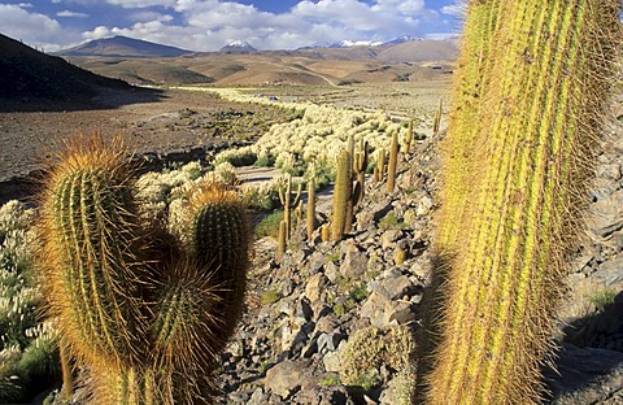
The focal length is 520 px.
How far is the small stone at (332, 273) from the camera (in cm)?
752.7
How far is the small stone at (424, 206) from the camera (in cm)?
868.0
